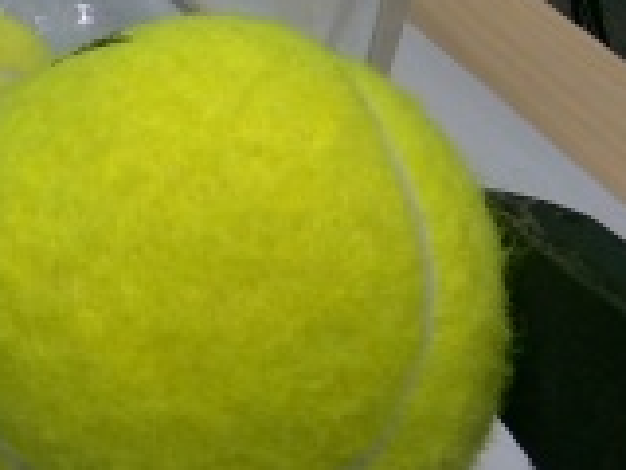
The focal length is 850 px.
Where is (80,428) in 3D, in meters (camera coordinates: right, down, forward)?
(-0.016, 0.014, 0.059)

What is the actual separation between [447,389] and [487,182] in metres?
0.29

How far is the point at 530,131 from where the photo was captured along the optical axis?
375 millimetres

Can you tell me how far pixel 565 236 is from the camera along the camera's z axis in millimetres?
91

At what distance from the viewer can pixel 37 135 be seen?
0.06 meters

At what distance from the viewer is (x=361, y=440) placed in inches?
2.50

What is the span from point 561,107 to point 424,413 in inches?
14.68

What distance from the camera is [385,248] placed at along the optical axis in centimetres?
6.4

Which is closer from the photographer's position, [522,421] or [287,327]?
[287,327]

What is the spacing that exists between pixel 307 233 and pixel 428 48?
0.35 m

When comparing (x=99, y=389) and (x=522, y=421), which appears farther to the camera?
(x=522, y=421)

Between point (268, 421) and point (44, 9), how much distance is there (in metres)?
0.34

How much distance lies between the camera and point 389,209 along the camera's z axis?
0.213ft

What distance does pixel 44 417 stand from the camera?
60 millimetres

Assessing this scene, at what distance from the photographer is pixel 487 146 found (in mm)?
364

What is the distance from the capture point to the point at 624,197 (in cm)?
39.0

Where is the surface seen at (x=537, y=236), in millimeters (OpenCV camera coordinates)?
(22, 0, 91)

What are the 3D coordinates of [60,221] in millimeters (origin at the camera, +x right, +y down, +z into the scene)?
(-18, -1, 60)

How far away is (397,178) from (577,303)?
26 millimetres

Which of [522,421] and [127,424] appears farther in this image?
[522,421]
